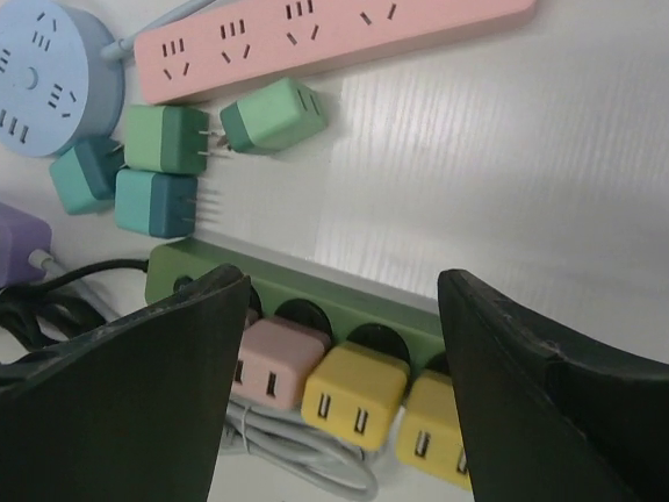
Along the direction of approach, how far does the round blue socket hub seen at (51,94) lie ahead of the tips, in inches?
7
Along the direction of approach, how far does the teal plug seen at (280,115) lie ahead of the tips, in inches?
4
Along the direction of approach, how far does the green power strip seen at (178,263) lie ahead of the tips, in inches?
3
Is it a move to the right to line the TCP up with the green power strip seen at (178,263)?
nope
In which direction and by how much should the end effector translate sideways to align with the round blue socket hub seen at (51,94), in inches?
left: 8
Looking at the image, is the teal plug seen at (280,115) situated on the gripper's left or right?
left
